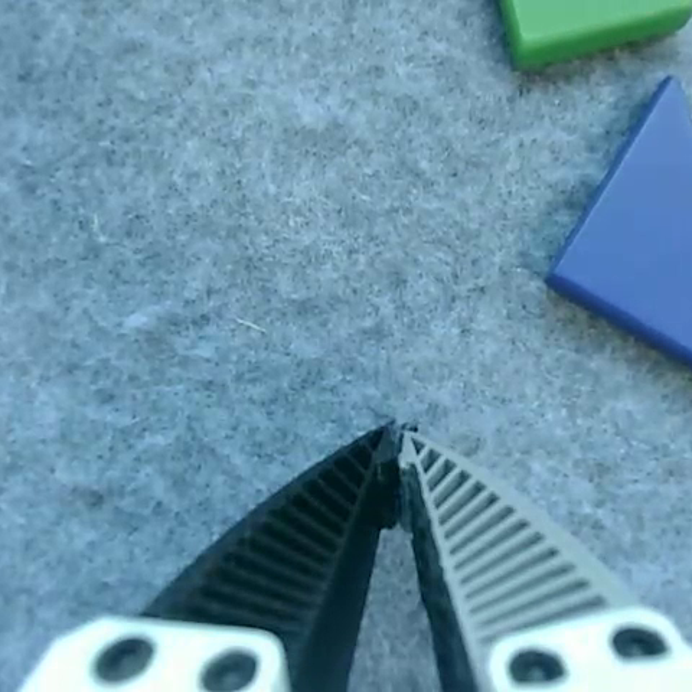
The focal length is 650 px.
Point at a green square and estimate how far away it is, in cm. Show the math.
Pixel: (547, 29)
Edge pixels: (508, 33), (668, 33)
Size in the image = 668 - 508 = 160 px
True size ≈ 3.2 cm
Distance = focal length × true size / size in the image = 650 × 3.2 / 160 = 13.0 cm
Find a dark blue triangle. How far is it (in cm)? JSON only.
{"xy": [646, 260], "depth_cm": 12.1}
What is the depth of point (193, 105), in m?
0.138
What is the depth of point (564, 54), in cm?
12.9
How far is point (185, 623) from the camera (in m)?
0.077
